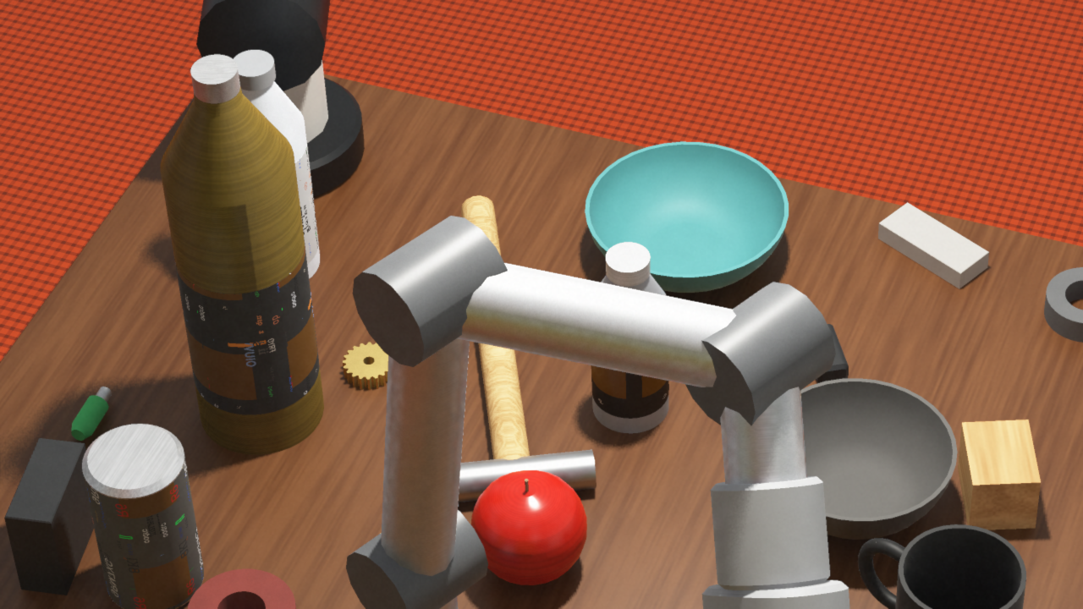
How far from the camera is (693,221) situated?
7.366ft

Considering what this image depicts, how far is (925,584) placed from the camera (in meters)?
1.938

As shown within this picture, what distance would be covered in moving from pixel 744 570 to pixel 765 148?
6.188 feet

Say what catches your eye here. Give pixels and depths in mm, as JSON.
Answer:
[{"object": "bottle", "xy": [242, 268], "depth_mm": 1969}, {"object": "can", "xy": [143, 517], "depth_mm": 1917}]

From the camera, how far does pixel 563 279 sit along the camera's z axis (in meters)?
1.656

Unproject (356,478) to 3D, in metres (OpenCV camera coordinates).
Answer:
(-0.128, 0.120, 2.071)

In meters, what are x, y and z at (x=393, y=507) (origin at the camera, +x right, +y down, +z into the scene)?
(-0.088, 0.121, 1.783)

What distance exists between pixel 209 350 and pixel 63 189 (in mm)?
1512

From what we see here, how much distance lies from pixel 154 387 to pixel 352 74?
60.11 inches

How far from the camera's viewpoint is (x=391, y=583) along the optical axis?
1.817 m

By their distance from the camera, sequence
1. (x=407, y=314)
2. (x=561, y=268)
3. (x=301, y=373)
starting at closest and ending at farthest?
(x=407, y=314) → (x=301, y=373) → (x=561, y=268)

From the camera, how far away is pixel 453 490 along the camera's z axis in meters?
1.777

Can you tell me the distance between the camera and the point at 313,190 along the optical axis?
2.276 meters

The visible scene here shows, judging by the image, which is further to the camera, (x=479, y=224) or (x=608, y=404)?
(x=479, y=224)

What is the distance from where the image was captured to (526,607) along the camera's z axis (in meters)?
1.981

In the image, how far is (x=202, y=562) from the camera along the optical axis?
2.002 meters

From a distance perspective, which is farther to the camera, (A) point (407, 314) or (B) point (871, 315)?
(B) point (871, 315)

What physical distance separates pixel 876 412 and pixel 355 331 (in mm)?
388
